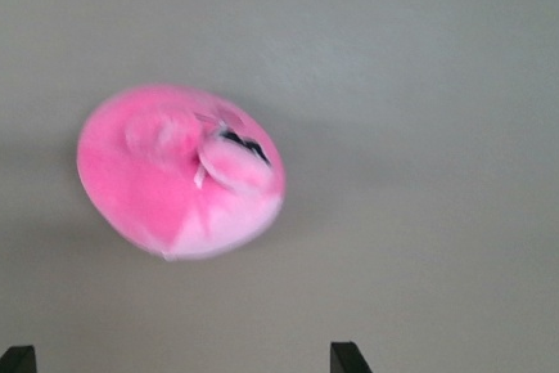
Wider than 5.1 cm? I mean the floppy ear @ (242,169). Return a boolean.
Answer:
False
